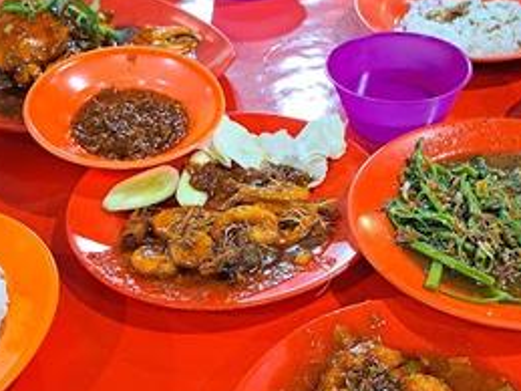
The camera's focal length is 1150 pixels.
- d(the small orange dish located at [121, 77], the green water spinach dish located at [511, 226]): 35 cm
- measured depth of the green water spinach dish located at [511, 226]: 77 cm
- sensor-to-plate of stir-fried water spinach located at [513, 224] distance: 77 cm
- true distance the plate of stir-fried water spinach located at [513, 224] to the surface at [238, 339]: 20 cm
- closer one (the plate of white rice located at [471, 7], the small orange dish located at [121, 77]): the small orange dish
- the surface at [260, 1]-the surface at [147, 321] closer to camera: the surface at [147, 321]
